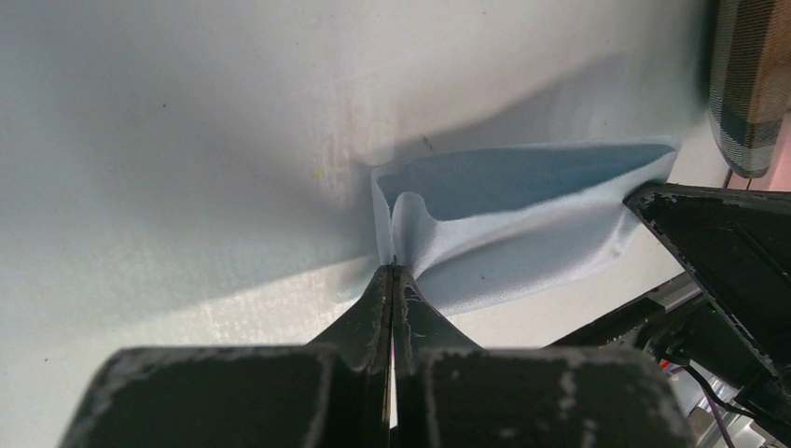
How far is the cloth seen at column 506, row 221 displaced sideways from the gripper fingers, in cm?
Right 4.5 centimeters

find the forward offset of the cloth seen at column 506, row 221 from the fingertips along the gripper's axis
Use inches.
0.9 inches

